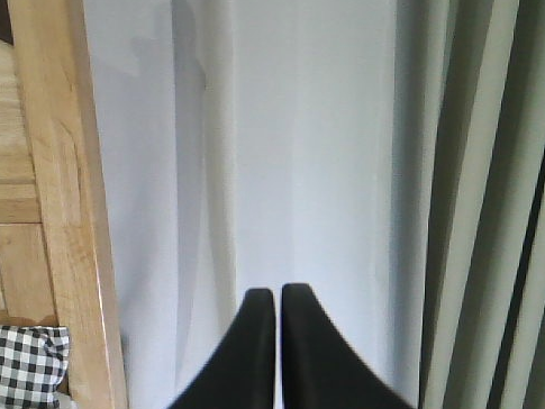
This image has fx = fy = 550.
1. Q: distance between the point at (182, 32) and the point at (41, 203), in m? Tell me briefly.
0.286 meters or so.
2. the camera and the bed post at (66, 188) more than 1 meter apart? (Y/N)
N
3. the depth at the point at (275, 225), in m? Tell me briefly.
Roughly 0.791 meters.
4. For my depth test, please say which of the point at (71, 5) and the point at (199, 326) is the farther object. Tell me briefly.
The point at (199, 326) is the more distant one.
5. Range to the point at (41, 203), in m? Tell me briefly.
0.673 meters.
